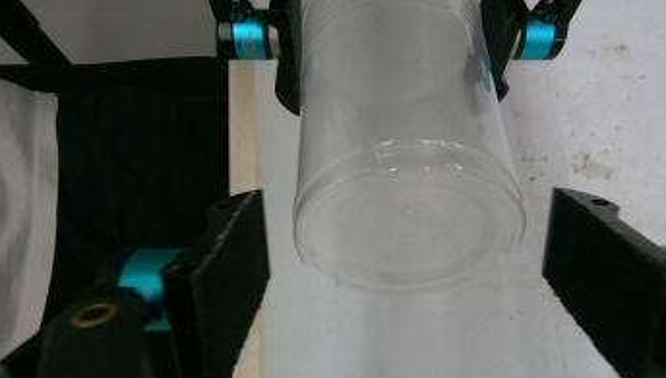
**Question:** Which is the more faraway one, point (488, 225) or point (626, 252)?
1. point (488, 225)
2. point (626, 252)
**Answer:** 1

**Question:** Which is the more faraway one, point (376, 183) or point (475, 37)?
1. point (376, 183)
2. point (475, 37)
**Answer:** 2

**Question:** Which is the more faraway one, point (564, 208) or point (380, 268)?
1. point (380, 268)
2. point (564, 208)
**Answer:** 1

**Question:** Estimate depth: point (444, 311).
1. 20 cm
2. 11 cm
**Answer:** 1

